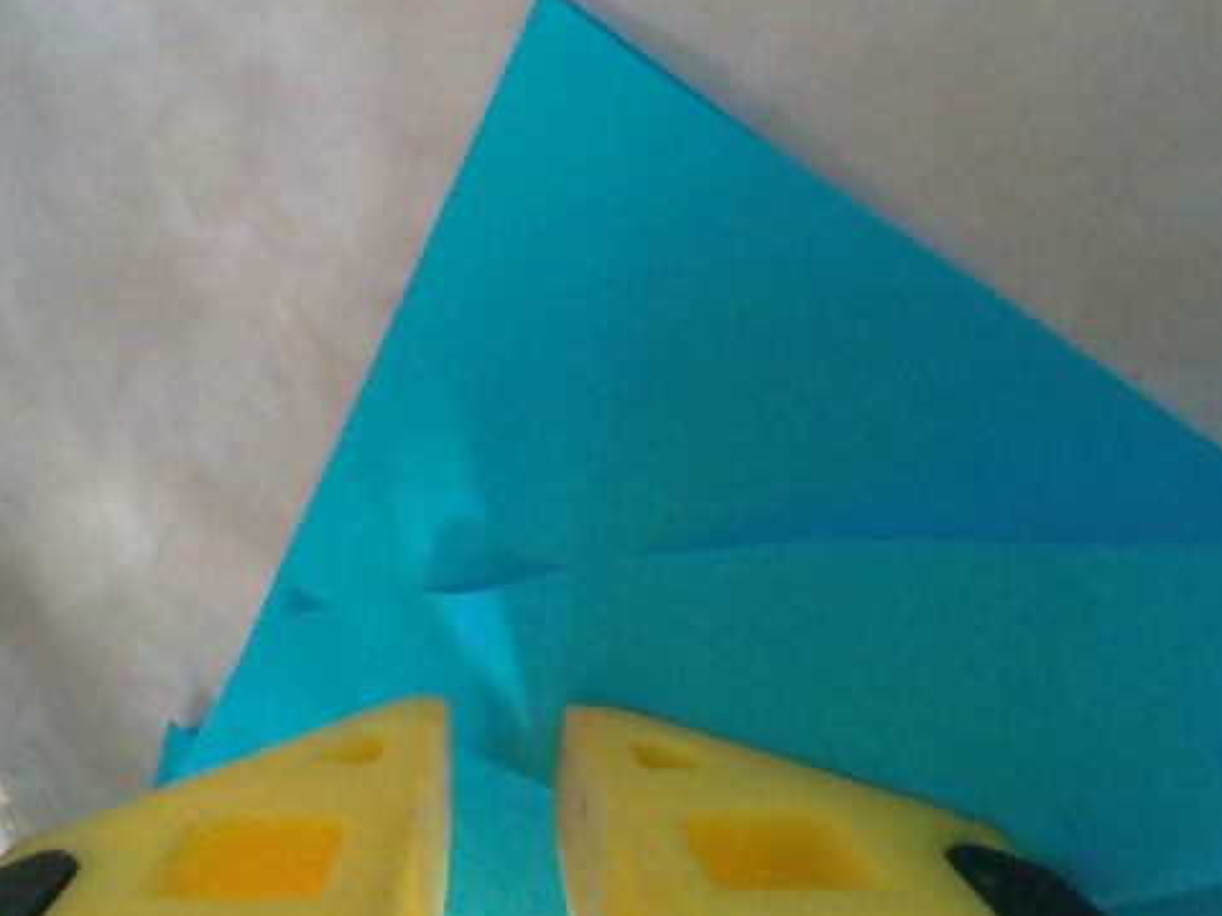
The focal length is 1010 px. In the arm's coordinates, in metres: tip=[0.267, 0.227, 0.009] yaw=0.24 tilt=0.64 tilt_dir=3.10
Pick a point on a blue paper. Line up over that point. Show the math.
Blue paper: at (664, 366)
Going straight down, the gripper lands at: (532, 749)
Error right in the picture: about 0.013 m
Error up in the picture: about 0.040 m
Picture right, in the arm's axes = (cos(yaw), sin(yaw)) = (cos(0.24), sin(0.24)) = (0.971, 0.238)
Picture up, in the arm's axes = (-sin(yaw), cos(yaw)) = (-0.238, 0.971)
Move = error right * picture right + error up * picture up = 0.013 * (0.971, 0.238) + 0.040 * (-0.238, 0.971) = (0.003, 0.042) m
Target = tip + move = (0.267, 0.227) + (0.003, 0.042) = (0.270, 0.269) m
Length of the move = sqrt(0.003^2 + 0.042^2) = 0.042 m
Already lined up (within 0.02 m)? 0.042 >= 0.02, so no
